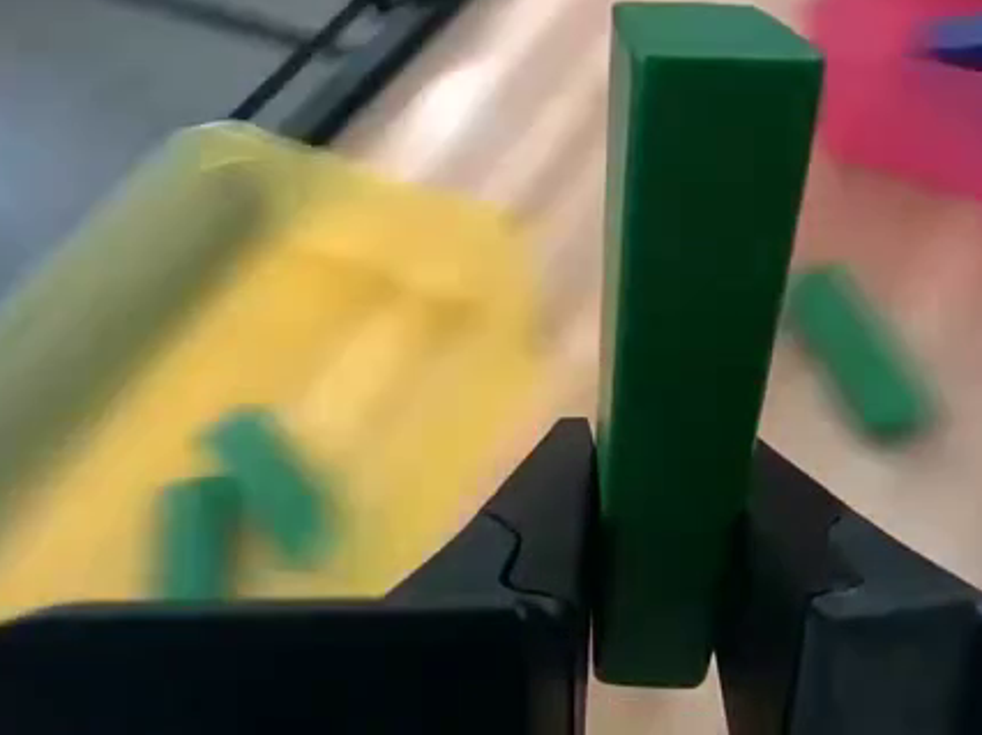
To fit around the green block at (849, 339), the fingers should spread 3 centimeters.
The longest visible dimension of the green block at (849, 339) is 7 centimeters.
